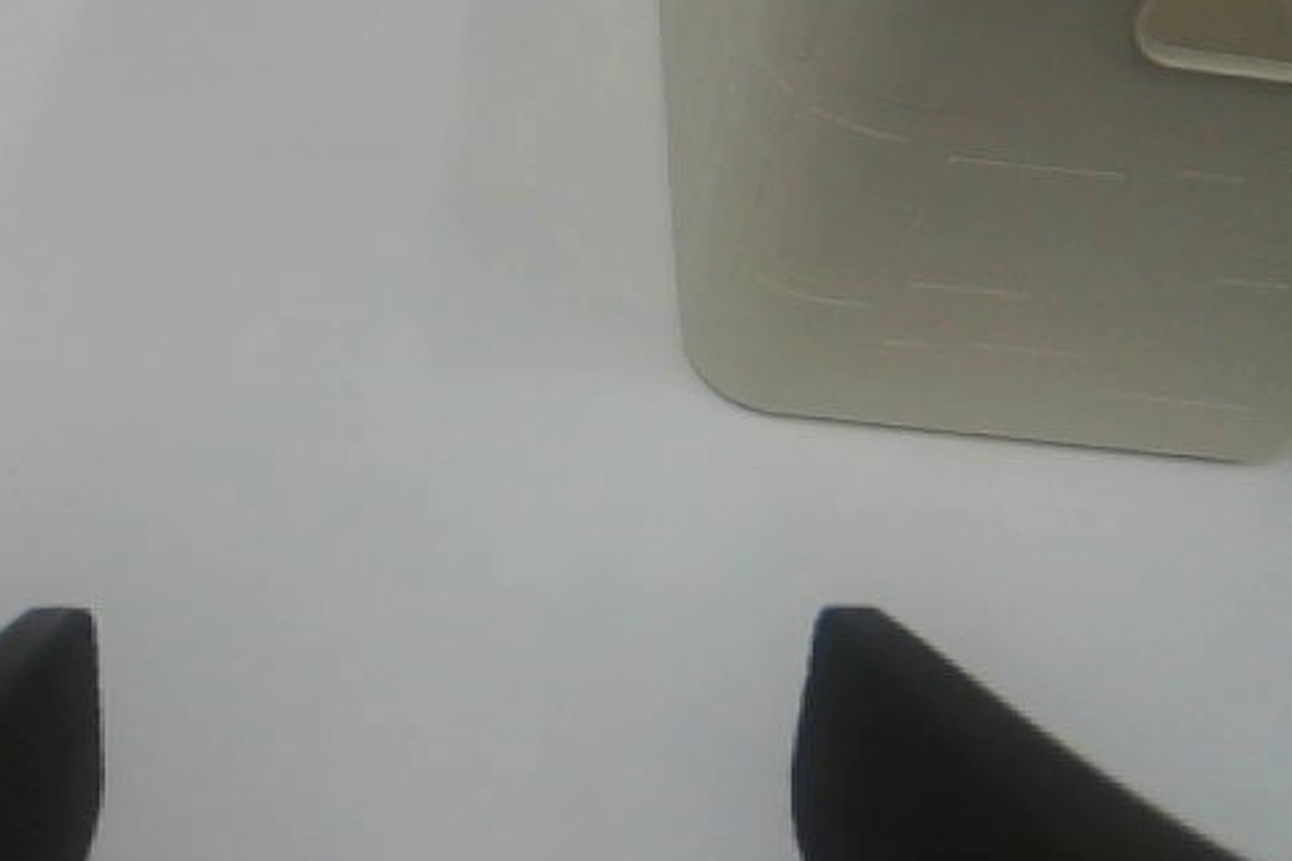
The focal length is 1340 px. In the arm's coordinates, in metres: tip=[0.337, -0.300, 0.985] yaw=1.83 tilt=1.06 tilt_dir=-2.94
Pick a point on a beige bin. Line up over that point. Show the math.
Beige bin: pixel (935, 186)
Spot straight below the gripper: below the image
Error right in the image ≈ 0.152 m
Error up in the image ≈ 0.216 m
Image right, in the arm's axes = (cos(yaw), sin(yaw)) = (cos(1.83), sin(1.83)) = (-0.256, 0.967)
Image up, in the arm's axes = (-sin(yaw), cos(yaw)) = (-0.967, -0.256)
Move = error right × image right + error up × image up = 0.152 × (-0.256, 0.967) + 0.216 × (-0.967, -0.256) = (-0.248, 0.092) m
Goal = tip + move = (0.337, -0.300) + (-0.248, 0.092) = (0.089, -0.208) m
Distance to move = √((-0.248)² + 0.092²) = 0.265 m
Lined up before moving (within 0.02 m)? 0.265 ≥ 0.02, so no
